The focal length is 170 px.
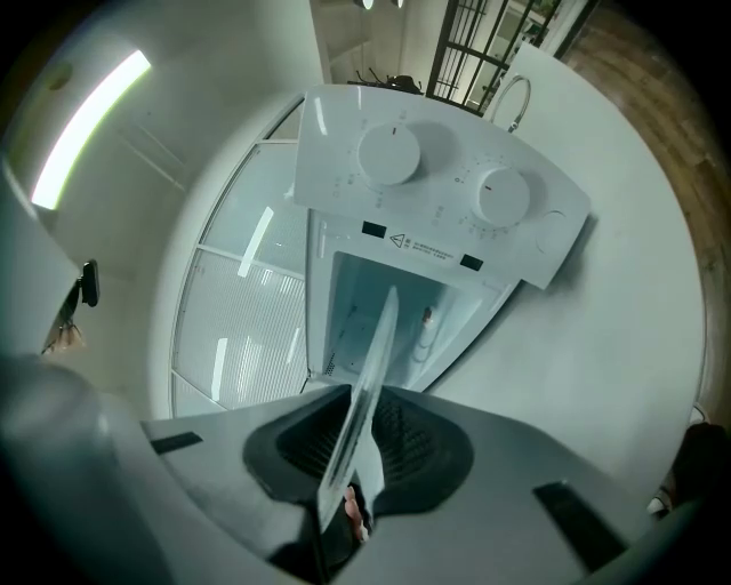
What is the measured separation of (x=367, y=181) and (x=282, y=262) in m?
1.08

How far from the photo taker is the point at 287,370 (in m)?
0.98

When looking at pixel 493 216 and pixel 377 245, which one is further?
pixel 377 245

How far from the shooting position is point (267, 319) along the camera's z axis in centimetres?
101.1

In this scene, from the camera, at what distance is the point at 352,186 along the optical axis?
11.2 centimetres

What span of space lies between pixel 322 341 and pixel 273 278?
941 millimetres

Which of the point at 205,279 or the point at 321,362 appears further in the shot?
the point at 205,279

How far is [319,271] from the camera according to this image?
192 millimetres

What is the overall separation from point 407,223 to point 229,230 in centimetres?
152.9

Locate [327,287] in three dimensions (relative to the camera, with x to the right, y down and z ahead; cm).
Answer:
(-4.6, -1.5, 20.4)

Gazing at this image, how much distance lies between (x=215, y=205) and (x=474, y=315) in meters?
1.89

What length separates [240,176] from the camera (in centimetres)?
112.0

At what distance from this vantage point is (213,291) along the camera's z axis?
1.05 m

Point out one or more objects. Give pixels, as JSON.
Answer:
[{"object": "plate", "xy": [368, 383]}]

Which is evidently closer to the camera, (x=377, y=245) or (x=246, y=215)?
(x=377, y=245)

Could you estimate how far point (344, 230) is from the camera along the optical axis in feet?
0.51

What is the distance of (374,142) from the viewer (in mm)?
81

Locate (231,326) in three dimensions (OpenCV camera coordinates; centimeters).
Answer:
(-93.9, 18.1, 102.5)
